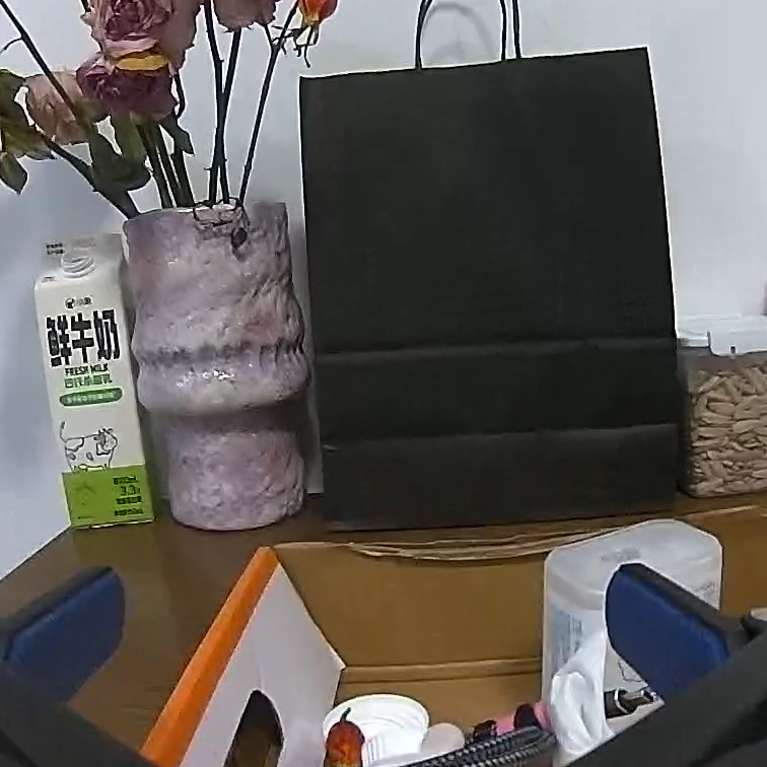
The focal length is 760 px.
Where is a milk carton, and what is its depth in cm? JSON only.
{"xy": [94, 386], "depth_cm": 58.0}
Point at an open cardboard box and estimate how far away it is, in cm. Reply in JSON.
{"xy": [424, 599], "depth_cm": 33.1}
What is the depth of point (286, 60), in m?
0.61
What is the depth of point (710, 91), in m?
0.57
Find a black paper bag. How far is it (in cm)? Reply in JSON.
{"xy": [490, 294], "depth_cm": 52.1}
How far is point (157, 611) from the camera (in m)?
0.44
